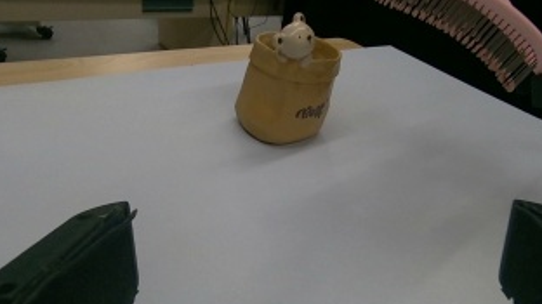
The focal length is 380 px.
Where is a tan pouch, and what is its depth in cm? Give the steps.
Location: (287, 91)
Edge pixels: (271, 142), (306, 22)
Apparent span = √((306 - 271)² + (142 - 22)²) = 125 px
Actual span ≈ 9.9 cm
Distance from the camera = focal length · actual span / apparent span = 380 · 9.9 / 125 = 30.1 cm
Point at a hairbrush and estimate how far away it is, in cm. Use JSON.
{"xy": [464, 26], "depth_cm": 23.5}
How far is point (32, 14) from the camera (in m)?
1.190
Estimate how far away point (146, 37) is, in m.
2.079
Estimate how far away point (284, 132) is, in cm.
32.2
